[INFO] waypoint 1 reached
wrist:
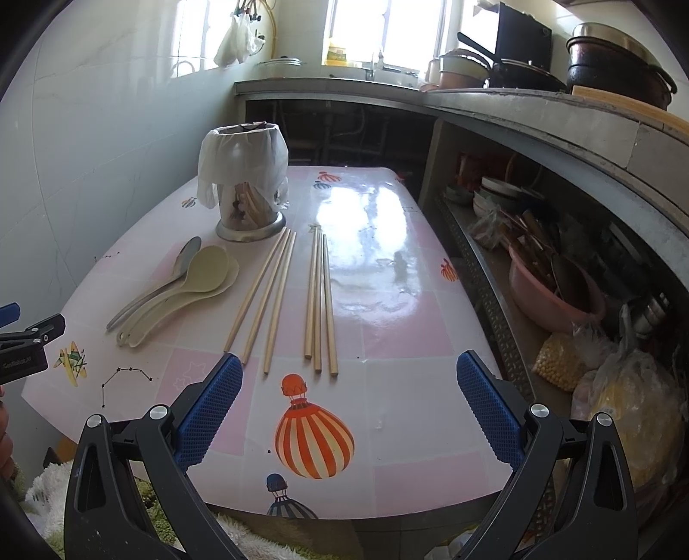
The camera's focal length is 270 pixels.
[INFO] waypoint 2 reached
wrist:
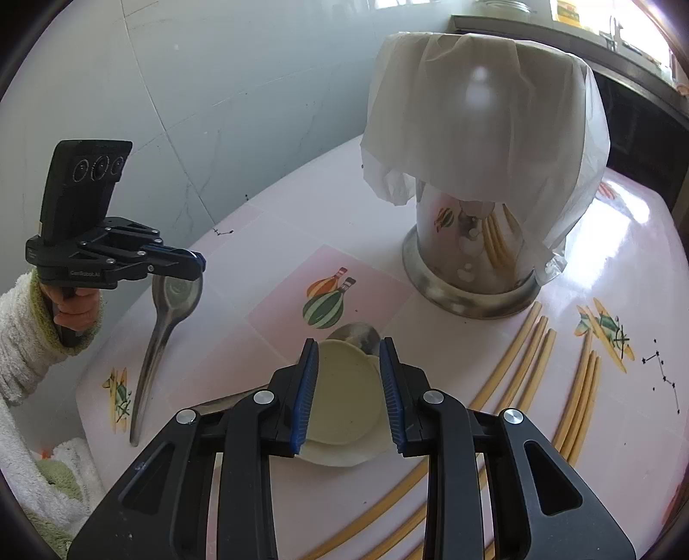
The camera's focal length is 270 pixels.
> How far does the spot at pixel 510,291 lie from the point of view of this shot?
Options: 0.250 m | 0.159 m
0.159 m
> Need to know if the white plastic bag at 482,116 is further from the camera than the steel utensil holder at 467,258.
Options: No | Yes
No
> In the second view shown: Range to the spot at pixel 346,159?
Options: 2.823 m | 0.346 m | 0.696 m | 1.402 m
0.346 m
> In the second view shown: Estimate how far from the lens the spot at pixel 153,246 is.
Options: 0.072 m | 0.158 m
0.158 m
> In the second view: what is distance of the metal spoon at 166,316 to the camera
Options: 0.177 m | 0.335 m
0.177 m
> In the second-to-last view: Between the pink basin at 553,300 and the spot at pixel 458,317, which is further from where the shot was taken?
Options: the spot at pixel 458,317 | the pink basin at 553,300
the pink basin at 553,300
